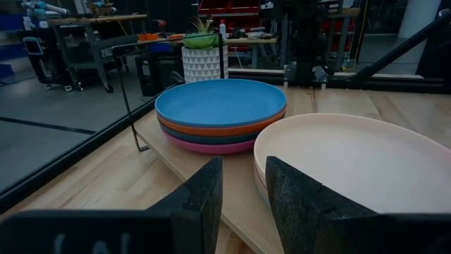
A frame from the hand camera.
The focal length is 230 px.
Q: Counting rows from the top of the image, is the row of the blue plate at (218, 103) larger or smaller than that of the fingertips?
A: smaller
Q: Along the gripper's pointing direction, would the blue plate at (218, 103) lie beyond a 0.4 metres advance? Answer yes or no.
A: no
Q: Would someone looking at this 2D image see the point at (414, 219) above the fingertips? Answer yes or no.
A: no
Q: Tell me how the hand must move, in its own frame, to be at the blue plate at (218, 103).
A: left by 0.026 metres, down by 0.041 metres and forward by 0.303 metres
